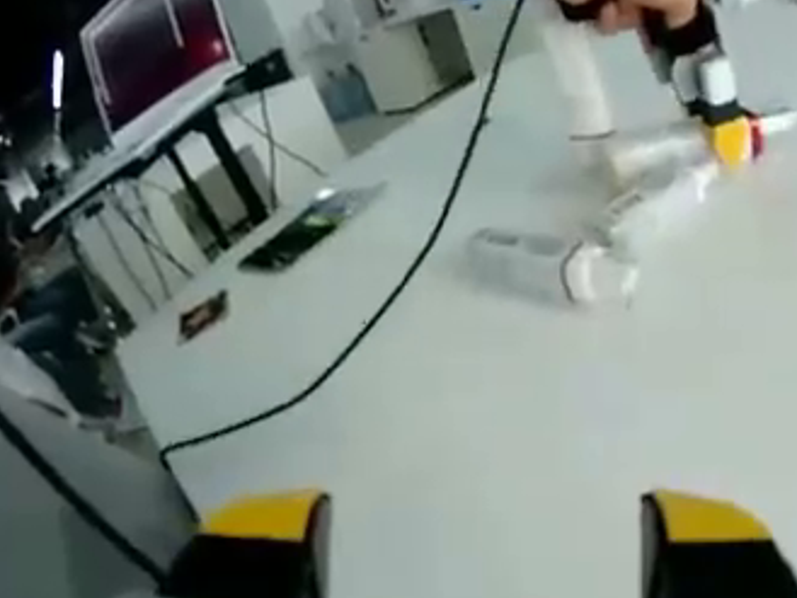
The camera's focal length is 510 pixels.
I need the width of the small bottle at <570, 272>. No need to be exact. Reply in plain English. 4 centimetres or so.
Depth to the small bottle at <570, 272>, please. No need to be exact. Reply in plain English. It's 29 centimetres away.
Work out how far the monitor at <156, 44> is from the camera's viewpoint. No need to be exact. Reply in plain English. It's 63 centimetres away.
